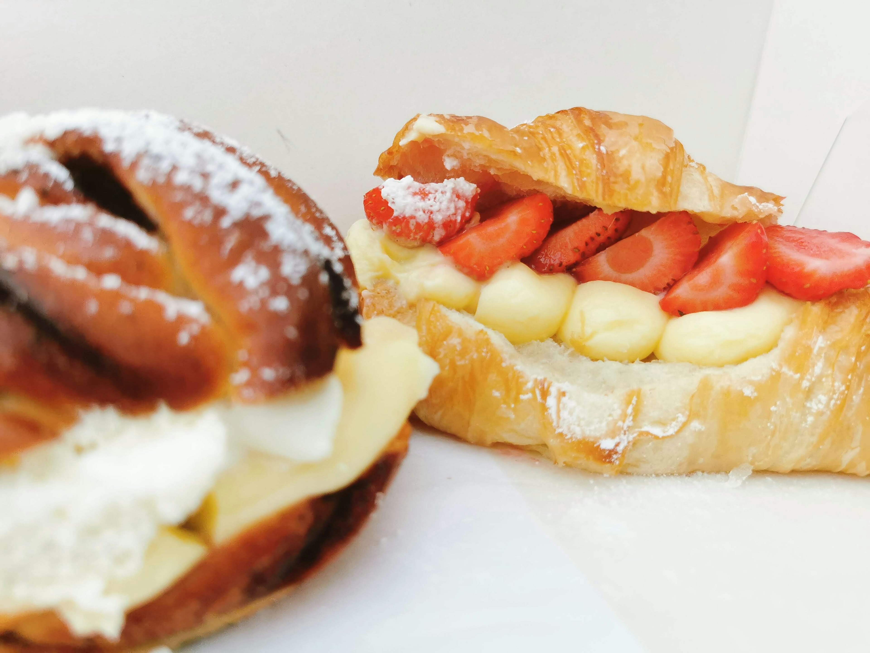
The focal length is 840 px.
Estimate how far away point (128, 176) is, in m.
0.152
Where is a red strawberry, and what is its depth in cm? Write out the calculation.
Location: (647, 255)
Opposite edges: (578, 280), (699, 237)
Apparent size = √((699 − 578)² + (280 − 237)²) = 128 px
True size ≈ 3.5 cm
Depth = focal length × true size / apparent size = 840 × 3.5 / 128 = 23.0 cm
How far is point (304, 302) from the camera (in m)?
0.147
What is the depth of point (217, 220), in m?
0.148
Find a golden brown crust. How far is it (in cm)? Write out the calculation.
Location: (573, 163)
Opposite edges: (396, 138), (779, 198)
Apparent size = √((779 − 396)² + (198 − 138)²) = 388 px
True size ≈ 10.1 cm
Depth = focal length × true size / apparent size = 840 × 10.1 / 388 = 21.9 cm
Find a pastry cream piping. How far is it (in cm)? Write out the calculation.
Location: (577, 324)
Opposite edges: (354, 265), (775, 345)
Apparent size = √((775 − 354)² + (345 − 265)²) = 429 px
True size ≈ 11.4 cm
Depth = focal length × true size / apparent size = 840 × 11.4 / 429 = 22.3 cm
